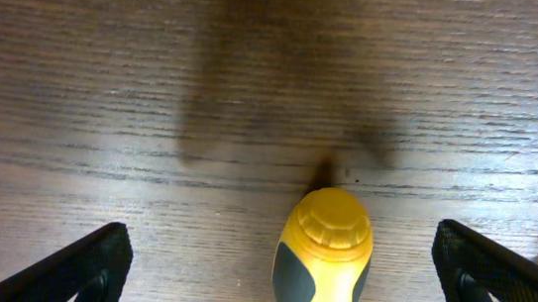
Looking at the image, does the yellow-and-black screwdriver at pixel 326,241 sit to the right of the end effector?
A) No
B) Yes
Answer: B)
